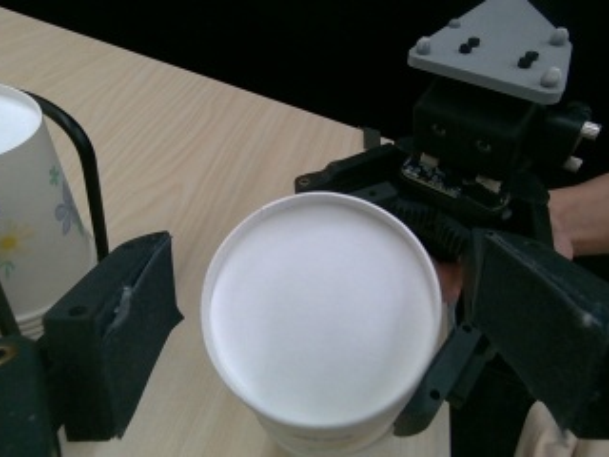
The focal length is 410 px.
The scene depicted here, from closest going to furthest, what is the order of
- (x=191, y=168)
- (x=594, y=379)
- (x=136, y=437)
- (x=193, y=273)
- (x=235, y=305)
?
(x=594, y=379) < (x=235, y=305) < (x=136, y=437) < (x=193, y=273) < (x=191, y=168)

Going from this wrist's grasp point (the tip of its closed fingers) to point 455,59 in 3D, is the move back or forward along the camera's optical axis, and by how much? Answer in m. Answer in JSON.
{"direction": "forward", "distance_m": 0.047}

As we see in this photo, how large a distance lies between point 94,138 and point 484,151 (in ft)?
1.08

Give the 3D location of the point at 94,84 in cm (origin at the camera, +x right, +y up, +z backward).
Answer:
(-22.2, 15.1, -42.2)

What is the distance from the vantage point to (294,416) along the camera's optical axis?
0.08 meters

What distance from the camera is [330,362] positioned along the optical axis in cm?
8.9

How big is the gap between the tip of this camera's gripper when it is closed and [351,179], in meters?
0.09

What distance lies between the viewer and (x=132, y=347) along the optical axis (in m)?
0.07

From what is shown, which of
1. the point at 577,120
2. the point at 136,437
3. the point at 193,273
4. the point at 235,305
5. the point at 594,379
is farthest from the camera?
the point at 193,273

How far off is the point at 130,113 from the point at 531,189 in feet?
1.19

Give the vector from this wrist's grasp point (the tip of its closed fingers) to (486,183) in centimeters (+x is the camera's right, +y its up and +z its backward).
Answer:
(7.5, 2.7, -7.0)

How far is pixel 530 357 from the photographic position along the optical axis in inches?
3.07

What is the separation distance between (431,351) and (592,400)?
28 millimetres

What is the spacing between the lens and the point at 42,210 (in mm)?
157

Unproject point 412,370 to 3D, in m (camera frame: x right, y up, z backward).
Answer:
(0.022, -0.029, -0.085)

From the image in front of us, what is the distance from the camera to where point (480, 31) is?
17.1 centimetres

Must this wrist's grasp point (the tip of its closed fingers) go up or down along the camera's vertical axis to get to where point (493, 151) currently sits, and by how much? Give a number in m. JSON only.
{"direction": "up", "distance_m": 0.038}

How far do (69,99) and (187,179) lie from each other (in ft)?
0.52

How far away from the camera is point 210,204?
0.34m

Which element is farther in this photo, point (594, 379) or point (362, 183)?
point (362, 183)

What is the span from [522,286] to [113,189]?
1.045ft

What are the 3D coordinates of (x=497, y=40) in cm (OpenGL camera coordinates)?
(7.6, 7.4, -16.6)

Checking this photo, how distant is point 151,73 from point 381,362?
472 millimetres

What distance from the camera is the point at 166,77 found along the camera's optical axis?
18.50 inches

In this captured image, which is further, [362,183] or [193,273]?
[193,273]

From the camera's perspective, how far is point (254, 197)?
36.5 centimetres
